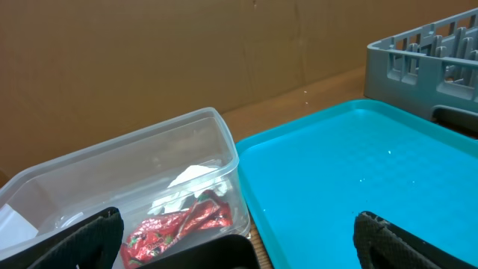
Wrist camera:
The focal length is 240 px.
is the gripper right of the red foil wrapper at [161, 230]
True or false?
True
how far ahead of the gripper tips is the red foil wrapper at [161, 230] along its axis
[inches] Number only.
5.5
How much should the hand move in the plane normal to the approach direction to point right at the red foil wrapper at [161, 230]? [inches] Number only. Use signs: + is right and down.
(-3.7, 6.3)
